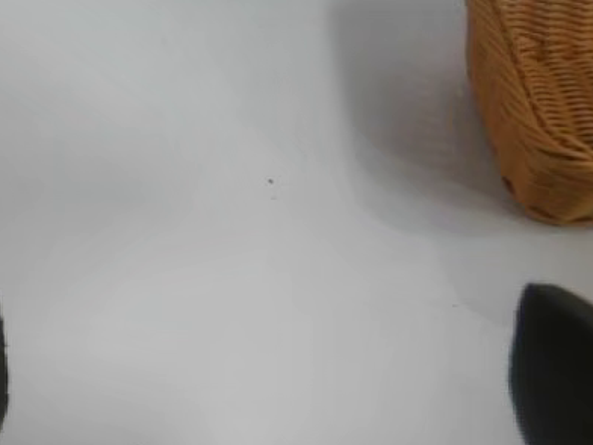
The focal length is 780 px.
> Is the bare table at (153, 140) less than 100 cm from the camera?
yes
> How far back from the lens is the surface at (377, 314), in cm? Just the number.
40.3
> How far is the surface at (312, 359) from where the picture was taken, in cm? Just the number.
38.4
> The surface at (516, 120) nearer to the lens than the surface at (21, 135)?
yes
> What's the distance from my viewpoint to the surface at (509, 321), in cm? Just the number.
40.7
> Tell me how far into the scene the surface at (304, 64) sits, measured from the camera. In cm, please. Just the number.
51.4
